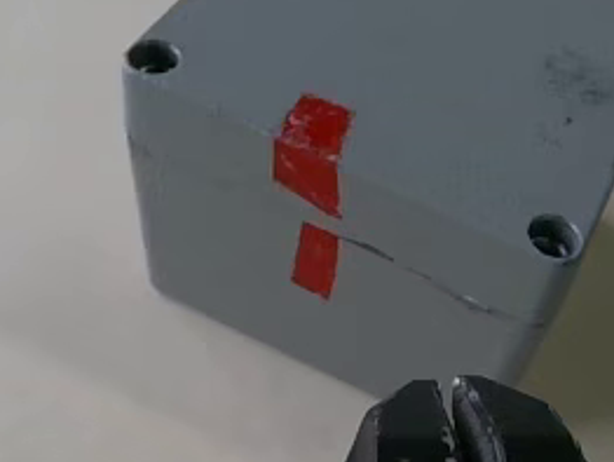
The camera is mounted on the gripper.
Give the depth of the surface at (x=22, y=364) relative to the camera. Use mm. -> Approximately 166 mm.
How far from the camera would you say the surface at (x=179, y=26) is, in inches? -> 5.9 in, roughly.
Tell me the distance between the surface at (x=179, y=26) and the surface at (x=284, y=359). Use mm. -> Best guess: 63 mm.
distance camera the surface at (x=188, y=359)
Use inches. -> Approximately 6.7 in.
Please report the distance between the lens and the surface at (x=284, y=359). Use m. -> It's roughly 0.174 m from the lens.
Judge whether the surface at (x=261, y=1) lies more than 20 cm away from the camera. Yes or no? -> no
